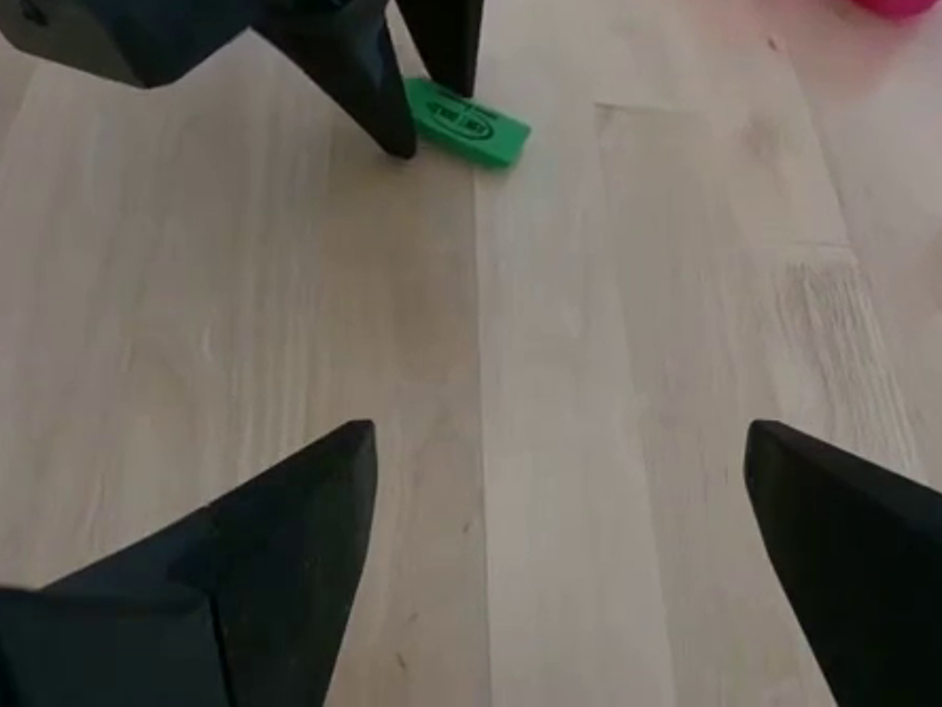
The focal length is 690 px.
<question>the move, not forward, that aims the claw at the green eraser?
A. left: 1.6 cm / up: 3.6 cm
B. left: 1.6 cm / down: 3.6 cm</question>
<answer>A.</answer>
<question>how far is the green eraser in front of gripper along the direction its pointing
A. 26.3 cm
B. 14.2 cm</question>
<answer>B.</answer>
